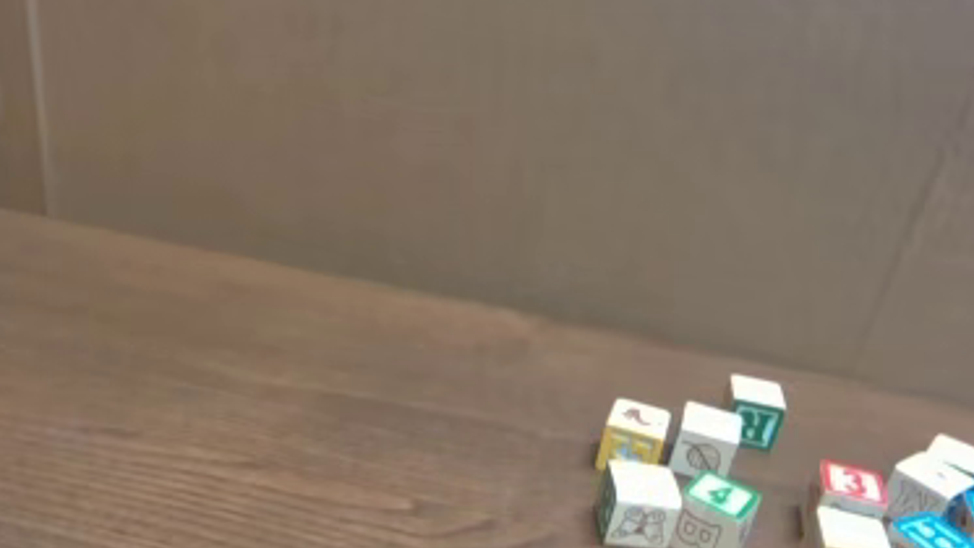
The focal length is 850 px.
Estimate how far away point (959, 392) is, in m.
0.594
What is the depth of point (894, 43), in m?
0.507
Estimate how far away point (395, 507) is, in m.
0.404
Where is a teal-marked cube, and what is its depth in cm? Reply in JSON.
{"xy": [755, 395], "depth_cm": 48.5}
